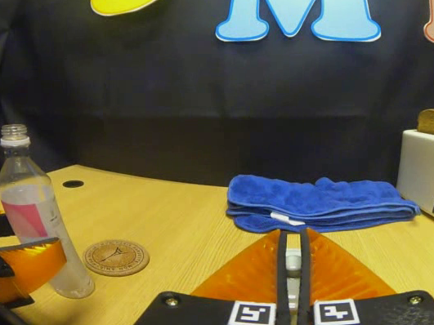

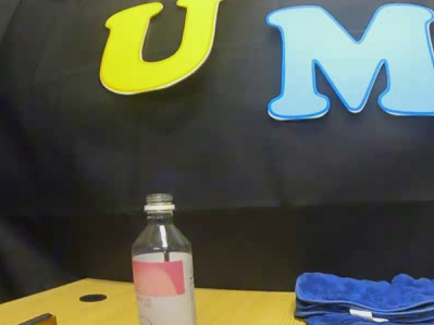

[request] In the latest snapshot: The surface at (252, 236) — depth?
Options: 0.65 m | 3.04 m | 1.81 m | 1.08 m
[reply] 0.65 m
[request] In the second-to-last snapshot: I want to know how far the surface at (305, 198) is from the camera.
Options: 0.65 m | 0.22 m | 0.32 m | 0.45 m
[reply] 0.45 m
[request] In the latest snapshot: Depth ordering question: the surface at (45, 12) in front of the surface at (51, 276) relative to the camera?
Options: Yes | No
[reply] No
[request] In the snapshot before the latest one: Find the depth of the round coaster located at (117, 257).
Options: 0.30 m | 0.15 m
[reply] 0.30 m
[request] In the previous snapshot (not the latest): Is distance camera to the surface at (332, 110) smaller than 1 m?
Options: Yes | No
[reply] Yes
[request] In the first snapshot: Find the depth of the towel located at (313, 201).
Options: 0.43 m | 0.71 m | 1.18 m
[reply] 0.43 m
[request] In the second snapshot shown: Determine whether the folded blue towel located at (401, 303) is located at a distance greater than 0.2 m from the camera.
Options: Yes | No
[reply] Yes
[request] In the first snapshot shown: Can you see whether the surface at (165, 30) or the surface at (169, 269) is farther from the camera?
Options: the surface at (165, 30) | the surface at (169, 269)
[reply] the surface at (165, 30)
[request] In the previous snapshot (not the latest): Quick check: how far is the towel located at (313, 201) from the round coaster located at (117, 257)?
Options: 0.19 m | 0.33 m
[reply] 0.33 m
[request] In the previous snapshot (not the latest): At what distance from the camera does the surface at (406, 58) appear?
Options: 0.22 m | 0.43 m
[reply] 0.43 m
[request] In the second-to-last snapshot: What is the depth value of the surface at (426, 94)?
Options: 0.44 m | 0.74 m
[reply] 0.44 m
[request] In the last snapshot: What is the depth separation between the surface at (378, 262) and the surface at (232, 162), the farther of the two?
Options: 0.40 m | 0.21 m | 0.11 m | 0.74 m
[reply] 0.11 m
